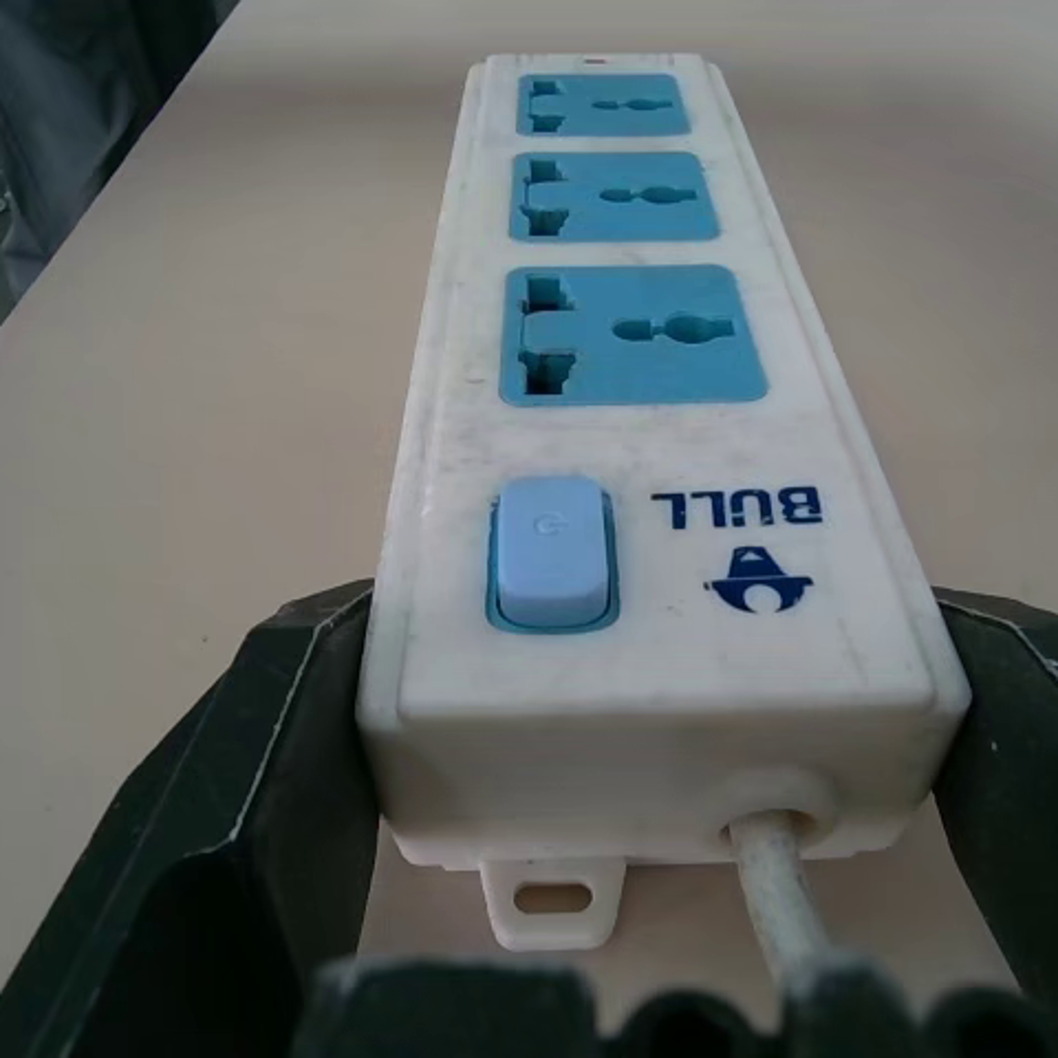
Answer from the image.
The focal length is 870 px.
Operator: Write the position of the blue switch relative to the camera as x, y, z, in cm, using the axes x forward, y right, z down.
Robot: (8.2, -0.2, 0.3)
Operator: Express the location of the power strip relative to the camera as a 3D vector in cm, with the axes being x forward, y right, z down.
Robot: (8.1, 0.8, 0.9)
